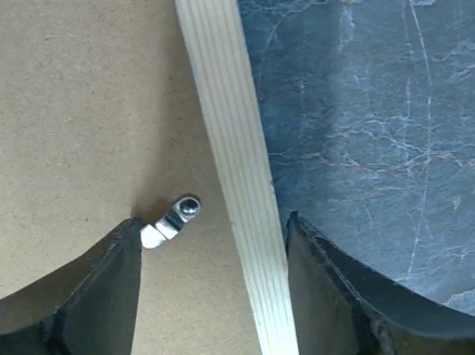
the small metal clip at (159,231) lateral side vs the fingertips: Left.
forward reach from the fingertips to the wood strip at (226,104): 1.9 cm.
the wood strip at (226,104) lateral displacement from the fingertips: 0.4 cm right.
